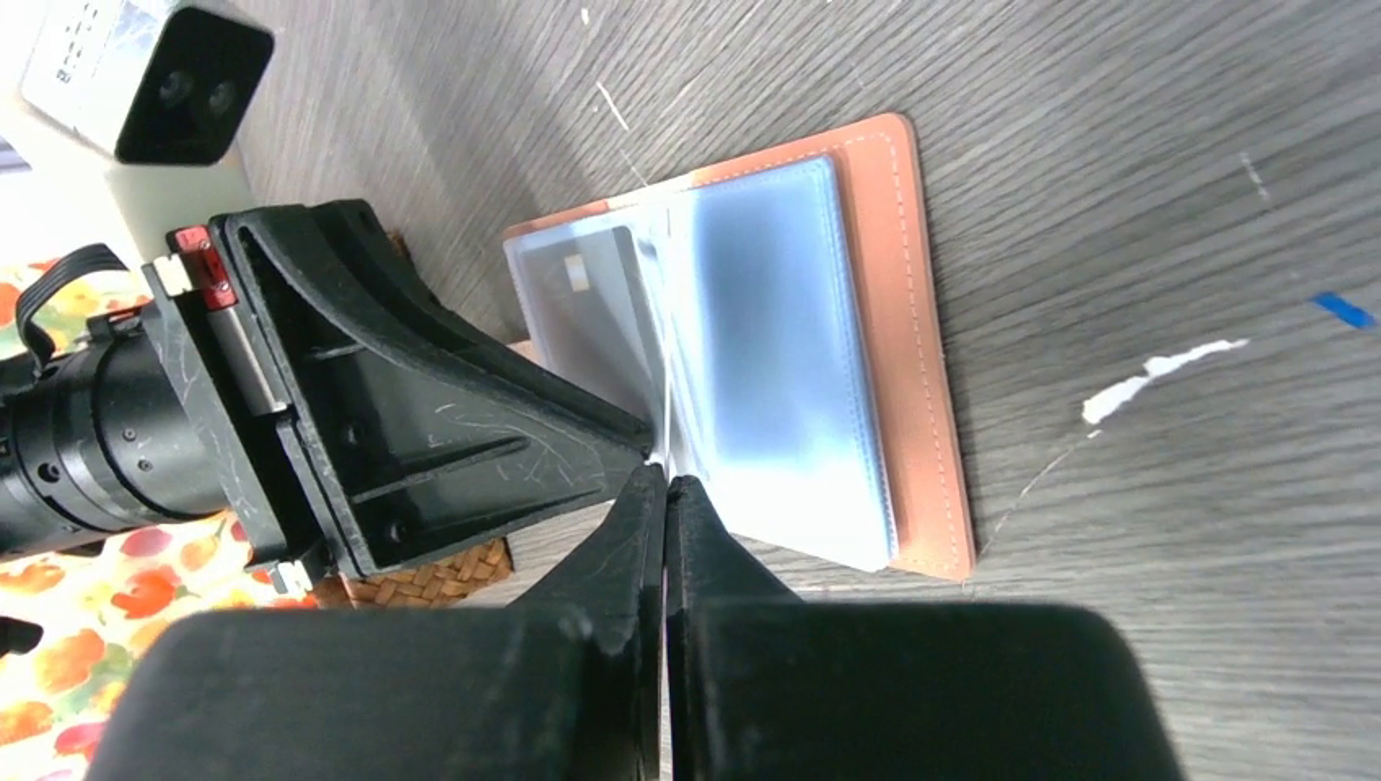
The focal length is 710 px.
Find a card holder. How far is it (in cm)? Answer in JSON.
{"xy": [735, 349], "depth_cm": 17.7}
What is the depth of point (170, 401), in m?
0.179
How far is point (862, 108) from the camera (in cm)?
14.3
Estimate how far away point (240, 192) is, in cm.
19.8
